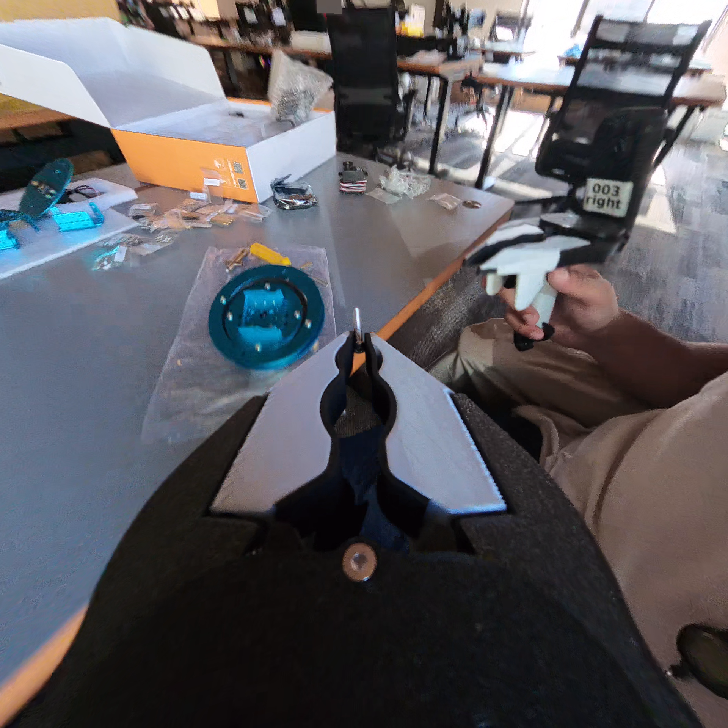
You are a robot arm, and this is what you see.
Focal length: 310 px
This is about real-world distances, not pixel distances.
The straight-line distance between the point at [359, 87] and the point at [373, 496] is 2577 mm.
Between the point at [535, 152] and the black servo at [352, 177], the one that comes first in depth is the black servo at [352, 177].
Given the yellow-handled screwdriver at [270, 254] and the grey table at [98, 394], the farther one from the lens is the yellow-handled screwdriver.
